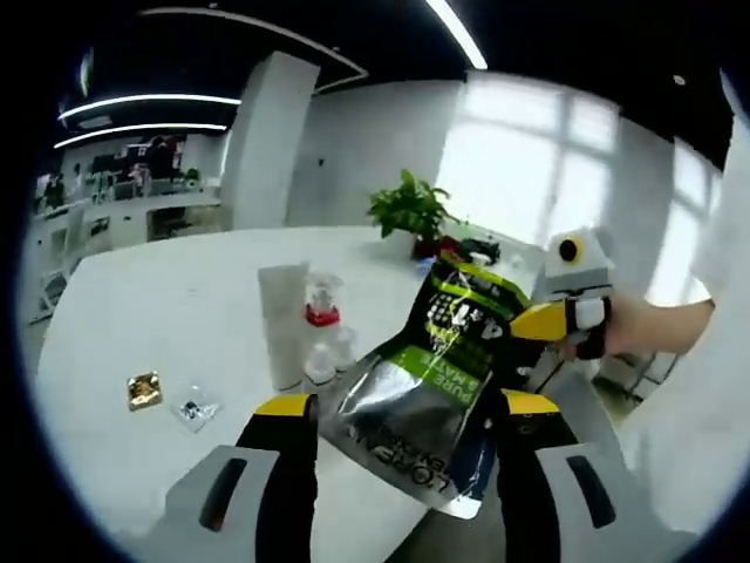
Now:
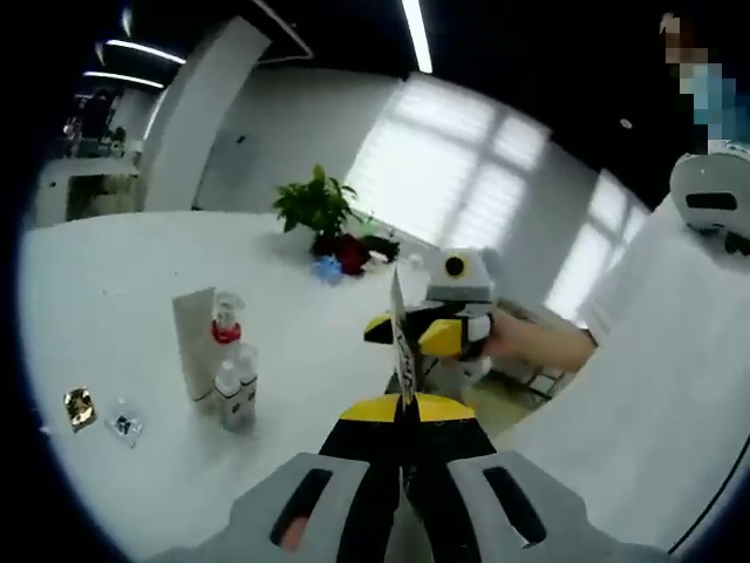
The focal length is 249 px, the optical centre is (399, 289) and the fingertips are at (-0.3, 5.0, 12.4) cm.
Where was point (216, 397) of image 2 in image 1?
[305, 385]
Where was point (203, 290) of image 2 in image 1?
[294, 265]
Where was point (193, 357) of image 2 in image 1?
[281, 340]
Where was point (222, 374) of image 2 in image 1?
[313, 357]
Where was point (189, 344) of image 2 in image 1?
[276, 321]
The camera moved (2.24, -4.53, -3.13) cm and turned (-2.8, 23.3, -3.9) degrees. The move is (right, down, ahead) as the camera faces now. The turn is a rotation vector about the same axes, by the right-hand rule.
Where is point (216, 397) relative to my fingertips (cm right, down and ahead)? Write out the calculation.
In image 1: (305, 385)
Lens distortion: too large to triangulate
Depth by eye ~ 21.4 cm
Right of the camera ~ -21.8 cm
Down from the camera ~ 12.7 cm
Offset = (right, down, depth) - fingertips = (-21.8, 12.7, 21.4) - (-0.3, 5.0, 12.4) = (-21.5, 7.7, 9.0) cm
Would the fingertips close on that exact spot? no
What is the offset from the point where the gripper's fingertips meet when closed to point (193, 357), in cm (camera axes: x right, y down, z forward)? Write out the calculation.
In image 1: (281, 340)
Lens distortion: too large to triangulate
Depth by eye ~ 20.0 cm
Right of the camera ~ -23.2 cm
Down from the camera ~ 7.6 cm
Offset = (right, down, depth) - fingertips = (-23.2, 7.6, 20.0) - (-0.3, 5.0, 12.4) = (-22.9, 2.6, 7.6) cm
Would the fingertips close on that exact spot? no
